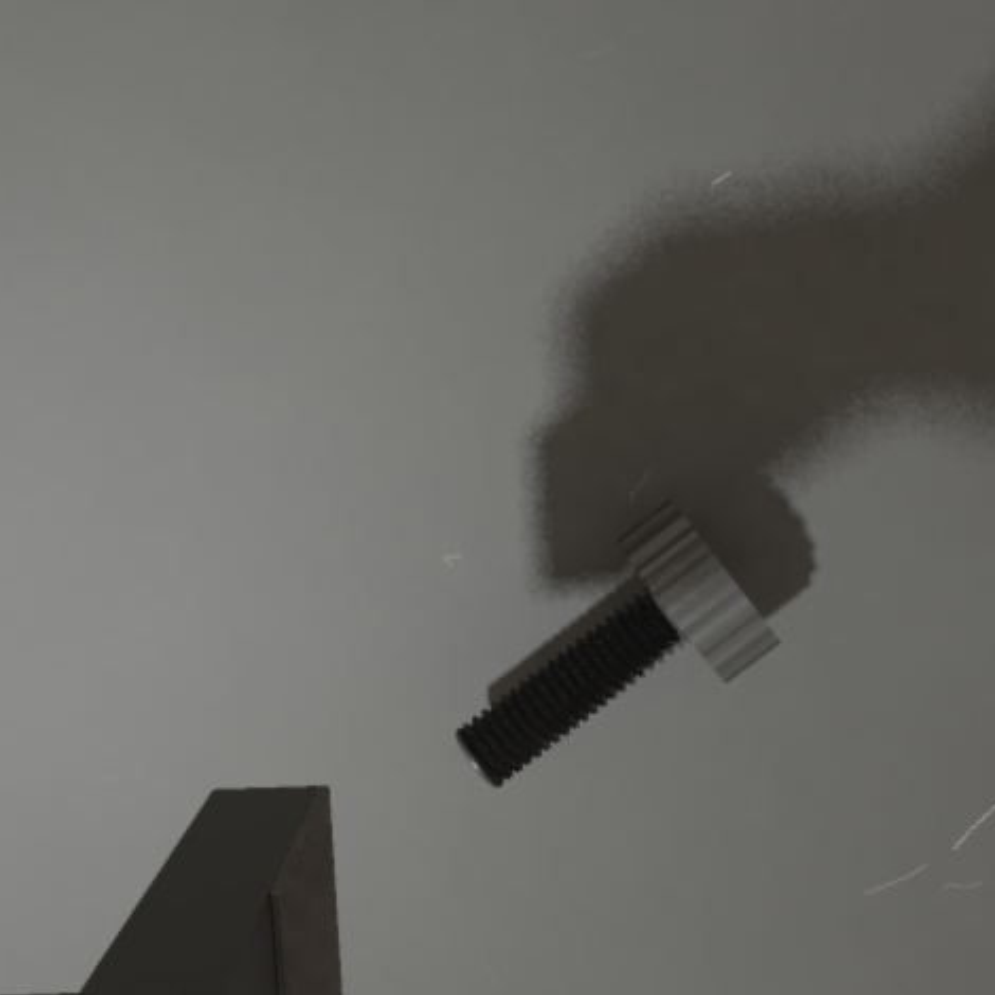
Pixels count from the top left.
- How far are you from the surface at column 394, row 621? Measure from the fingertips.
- 8.3 cm.
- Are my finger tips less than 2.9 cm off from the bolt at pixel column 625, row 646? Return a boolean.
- False
